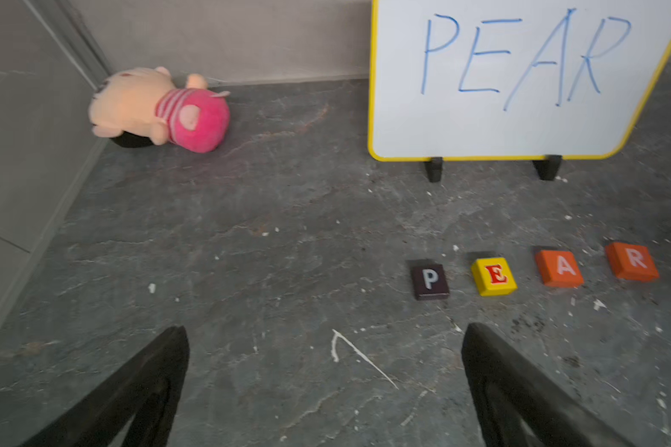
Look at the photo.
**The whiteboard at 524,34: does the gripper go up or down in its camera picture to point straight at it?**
Up.

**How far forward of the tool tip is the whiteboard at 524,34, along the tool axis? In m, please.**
0.260 meters.

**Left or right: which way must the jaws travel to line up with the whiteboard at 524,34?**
Right.

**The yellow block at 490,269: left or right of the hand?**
Right.

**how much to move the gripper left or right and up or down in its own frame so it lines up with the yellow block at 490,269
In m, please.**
Right 0.161 meters and down 0.108 meters.

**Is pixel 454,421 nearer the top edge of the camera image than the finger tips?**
No.

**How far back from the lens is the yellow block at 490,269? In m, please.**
0.280 meters.

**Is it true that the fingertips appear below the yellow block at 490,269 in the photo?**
Yes.

